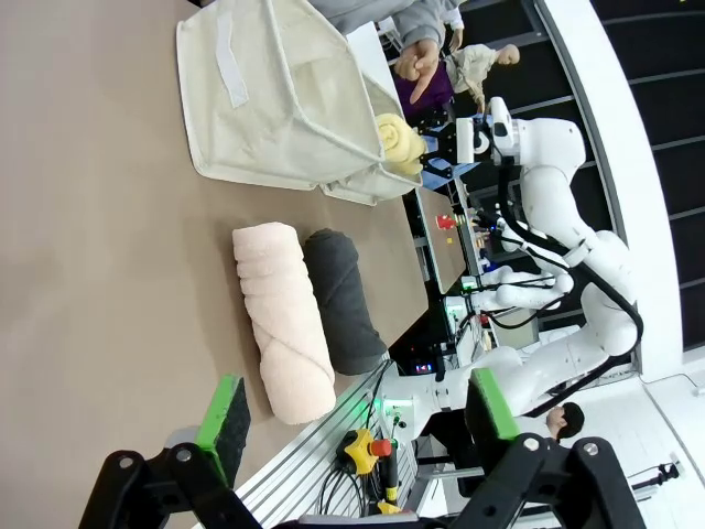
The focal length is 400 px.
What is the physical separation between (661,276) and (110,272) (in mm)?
4609

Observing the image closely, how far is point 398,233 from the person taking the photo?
1.086 m

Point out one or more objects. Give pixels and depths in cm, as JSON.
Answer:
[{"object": "pink-cream towel", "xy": [281, 320], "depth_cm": 39.7}, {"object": "table", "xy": [100, 277], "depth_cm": 27.2}]

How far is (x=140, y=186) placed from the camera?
0.327m

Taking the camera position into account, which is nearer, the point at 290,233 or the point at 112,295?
the point at 112,295

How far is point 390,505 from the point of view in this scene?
33.73 inches

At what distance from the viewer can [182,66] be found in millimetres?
394

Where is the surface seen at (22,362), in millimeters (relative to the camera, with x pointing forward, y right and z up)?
(195, -217, -60)

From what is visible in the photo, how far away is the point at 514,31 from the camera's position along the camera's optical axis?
3.498 metres

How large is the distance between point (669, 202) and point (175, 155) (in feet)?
14.747

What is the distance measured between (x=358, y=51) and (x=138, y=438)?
4.275ft

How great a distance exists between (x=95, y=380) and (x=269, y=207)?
0.334 m

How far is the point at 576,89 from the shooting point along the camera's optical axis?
11.127 feet

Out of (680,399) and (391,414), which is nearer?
(391,414)

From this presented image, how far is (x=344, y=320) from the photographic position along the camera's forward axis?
537 mm

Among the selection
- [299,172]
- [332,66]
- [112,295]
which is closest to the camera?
[112,295]

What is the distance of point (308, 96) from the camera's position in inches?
24.82

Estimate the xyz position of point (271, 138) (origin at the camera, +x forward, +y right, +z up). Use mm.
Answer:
(382, -81, 133)
